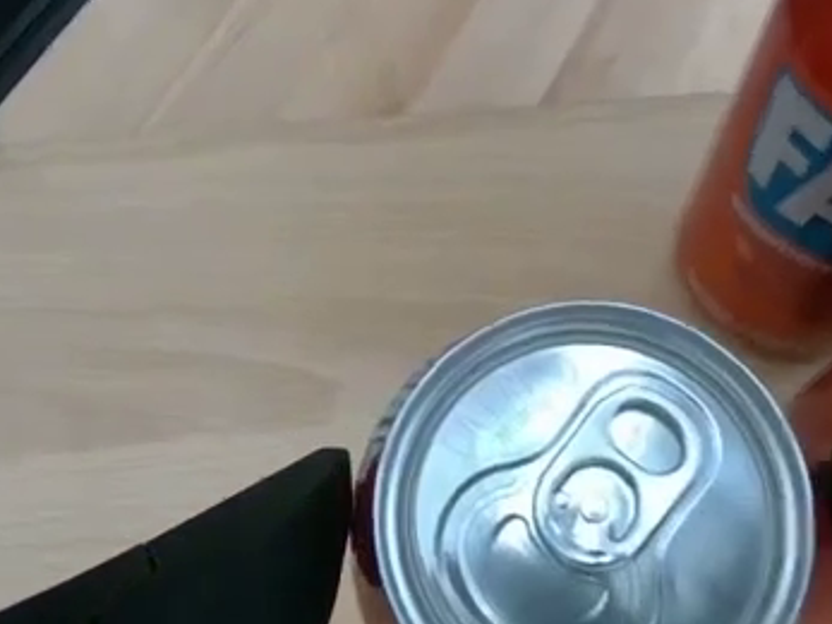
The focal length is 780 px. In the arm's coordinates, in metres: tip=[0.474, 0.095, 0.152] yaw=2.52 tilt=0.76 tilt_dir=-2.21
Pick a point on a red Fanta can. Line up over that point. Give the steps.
Red Fanta can: pixel (588, 534)
Spot straight below the gripper: (601, 474)
Offset right in the picture: about -0.004 m
Offset up in the picture: about -0.010 m
Picture right, in the arm's axes = (cos(yaw), sin(yaw)) = (cos(2.52), sin(2.52)) = (-0.813, 0.582)
Picture up, in the arm's axes = (-sin(yaw), cos(yaw)) = (-0.582, -0.813)
Move = offset right * picture right + offset up * picture up = -0.004 * (-0.813, 0.582) + (-0.010) * (-0.582, -0.813) = (0.009, 0.006) m
Target = tip + move = (0.474, 0.095) + (0.009, 0.006) = (0.483, 0.101) m
Distance to move = sqrt(0.009^2 + 0.006^2) = 0.011 m
Already lined up (within 0.02 m)? 0.011 < 0.02, so yes
